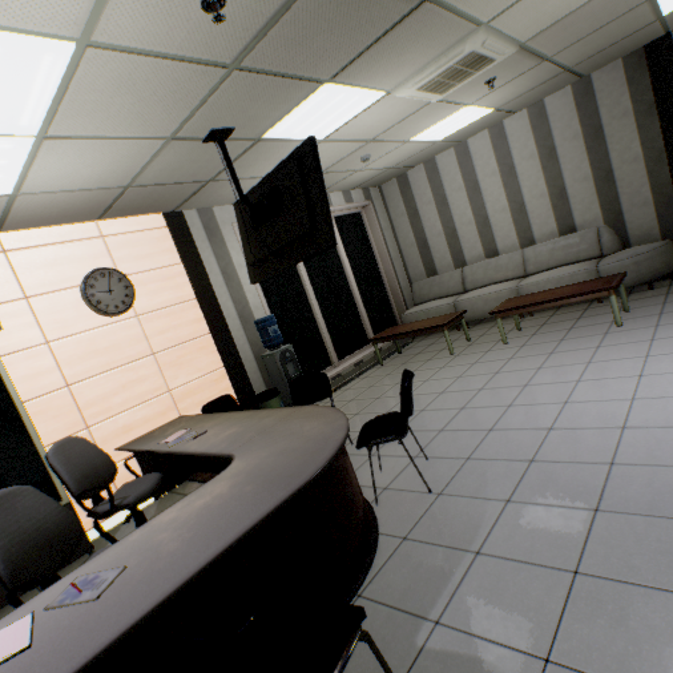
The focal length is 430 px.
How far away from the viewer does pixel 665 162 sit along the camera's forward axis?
635cm

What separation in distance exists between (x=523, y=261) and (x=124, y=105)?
6.85 meters

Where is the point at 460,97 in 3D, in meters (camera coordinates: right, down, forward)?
(1.54, -2.95, 5.45)

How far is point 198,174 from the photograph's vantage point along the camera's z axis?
4768 mm

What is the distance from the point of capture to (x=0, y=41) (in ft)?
6.86

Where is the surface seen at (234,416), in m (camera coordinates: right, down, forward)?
(-1.01, 0.81, 4.18)

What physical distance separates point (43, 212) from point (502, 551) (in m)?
4.89

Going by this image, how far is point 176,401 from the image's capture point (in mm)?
5356

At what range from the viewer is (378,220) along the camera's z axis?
9189mm

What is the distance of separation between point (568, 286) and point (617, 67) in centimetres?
330

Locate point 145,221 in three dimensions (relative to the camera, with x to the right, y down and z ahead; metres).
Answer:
(-2.45, -1.45, 5.50)

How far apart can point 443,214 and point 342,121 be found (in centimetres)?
440

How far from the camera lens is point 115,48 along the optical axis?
7.99 feet

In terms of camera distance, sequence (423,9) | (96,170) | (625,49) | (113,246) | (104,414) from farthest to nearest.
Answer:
(625,49)
(113,246)
(104,414)
(96,170)
(423,9)

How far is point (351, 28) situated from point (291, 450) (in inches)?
115

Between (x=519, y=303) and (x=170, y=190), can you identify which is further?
(x=519, y=303)

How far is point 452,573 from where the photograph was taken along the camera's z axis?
2255 mm

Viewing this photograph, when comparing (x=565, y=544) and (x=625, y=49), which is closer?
(x=565, y=544)

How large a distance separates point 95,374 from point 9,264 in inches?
54.5

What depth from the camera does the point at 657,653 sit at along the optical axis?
1.54 metres

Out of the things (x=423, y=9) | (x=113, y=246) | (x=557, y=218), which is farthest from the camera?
(x=557, y=218)

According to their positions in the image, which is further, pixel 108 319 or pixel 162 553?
pixel 108 319

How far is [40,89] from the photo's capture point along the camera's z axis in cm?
251
